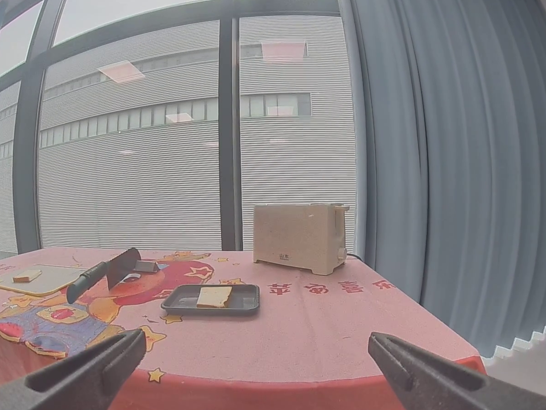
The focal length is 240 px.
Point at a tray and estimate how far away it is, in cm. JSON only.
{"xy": [181, 302], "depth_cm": 38.4}
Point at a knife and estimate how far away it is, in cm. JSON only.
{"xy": [117, 268], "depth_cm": 46.7}
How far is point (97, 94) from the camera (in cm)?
114.7
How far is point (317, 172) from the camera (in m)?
1.107
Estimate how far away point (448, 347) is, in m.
0.223
